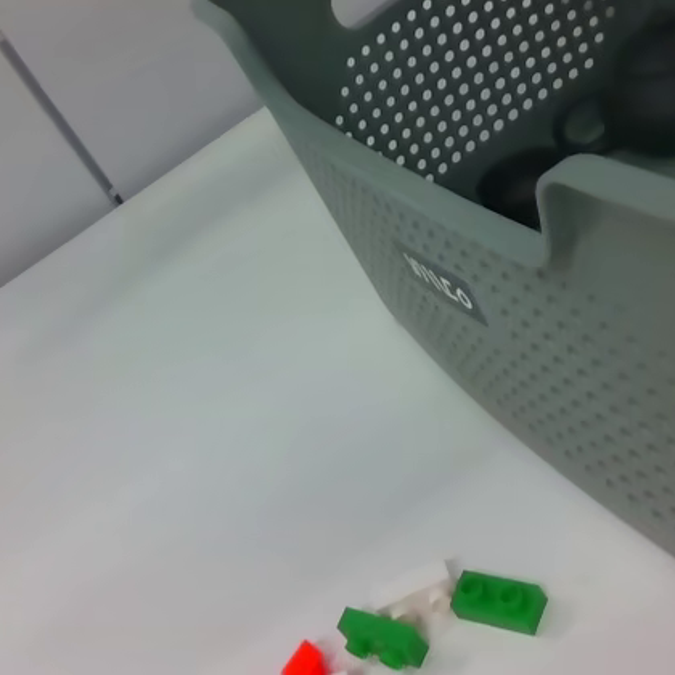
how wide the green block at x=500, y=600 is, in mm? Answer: About 18mm across.
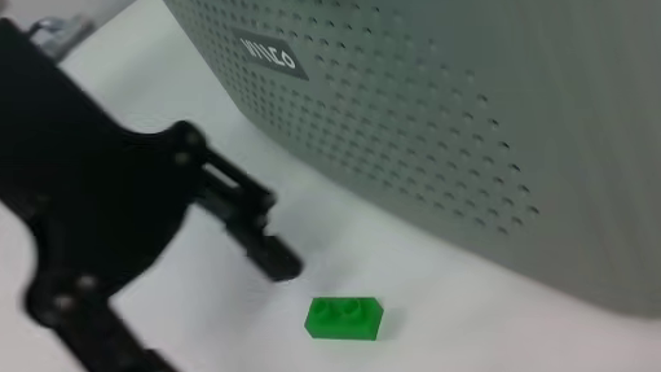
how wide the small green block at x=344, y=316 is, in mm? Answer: About 18mm across.
